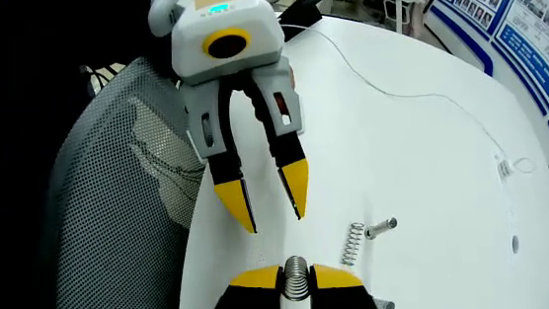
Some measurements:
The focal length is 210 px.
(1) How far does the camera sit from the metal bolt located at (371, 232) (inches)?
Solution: 8.9 inches.
